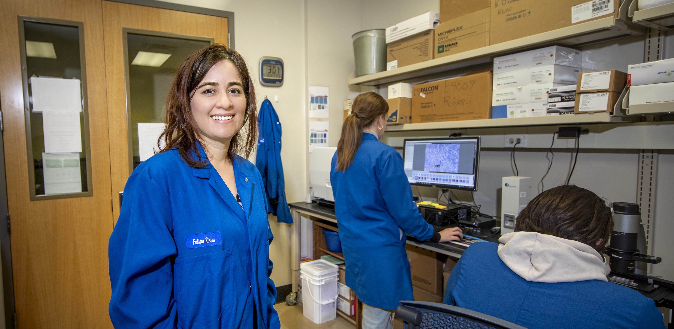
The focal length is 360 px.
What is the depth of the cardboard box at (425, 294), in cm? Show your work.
Opposite edges: (412, 291), (441, 302)
Physical size: about 17.9 cm
Apparent size = sqrt((441 - 412)^2 + (302 - 291)^2) = 31 px
Distance = focal length * physical size / apparent size = 360 * 17.9 / 31 = 207.9 cm
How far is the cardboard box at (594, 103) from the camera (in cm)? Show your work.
Opposite edges: (575, 101), (618, 99)
Physical size: about 18.8 cm
Apparent size = sqrt((618 - 575)^2 + (101 - 99)^2) = 43 px
Distance = focal length * physical size / apparent size = 360 * 18.8 / 43 = 157.4 cm
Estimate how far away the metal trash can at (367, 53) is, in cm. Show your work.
Opposite edges: (368, 29), (368, 74)
Physical size: about 35.8 cm
Apparent size = 74 - 29 = 45 px
Distance = focal length * physical size / apparent size = 360 * 35.8 / 45 = 286.4 cm
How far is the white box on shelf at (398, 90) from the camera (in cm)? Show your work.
Opposite edges: (387, 90), (411, 90)
Physical size: about 17.3 cm
Apparent size = 411 - 387 = 24 px
Distance = focal length * physical size / apparent size = 360 * 17.3 / 24 = 259.5 cm
